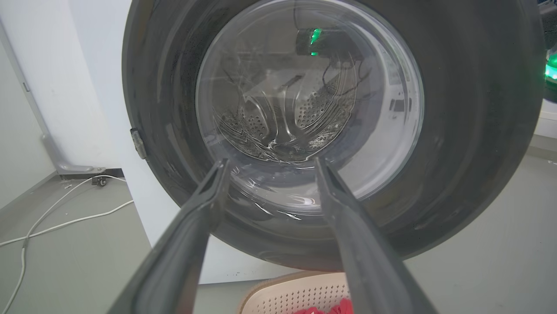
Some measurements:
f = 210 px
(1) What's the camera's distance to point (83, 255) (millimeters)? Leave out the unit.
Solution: 675
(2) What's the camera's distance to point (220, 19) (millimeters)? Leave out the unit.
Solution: 293
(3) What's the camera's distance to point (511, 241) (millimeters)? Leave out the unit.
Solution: 685
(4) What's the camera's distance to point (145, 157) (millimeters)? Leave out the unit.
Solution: 343
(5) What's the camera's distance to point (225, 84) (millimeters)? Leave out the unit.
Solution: 368
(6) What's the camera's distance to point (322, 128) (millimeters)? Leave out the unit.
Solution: 440
